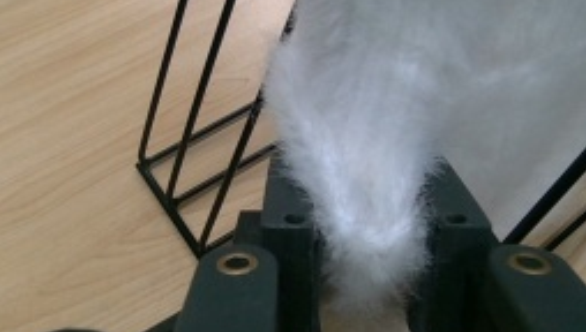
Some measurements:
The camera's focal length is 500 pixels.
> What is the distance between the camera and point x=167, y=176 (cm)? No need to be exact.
26
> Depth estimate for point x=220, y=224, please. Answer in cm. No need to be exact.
24
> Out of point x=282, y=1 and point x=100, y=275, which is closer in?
point x=100, y=275
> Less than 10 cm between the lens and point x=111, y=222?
No.
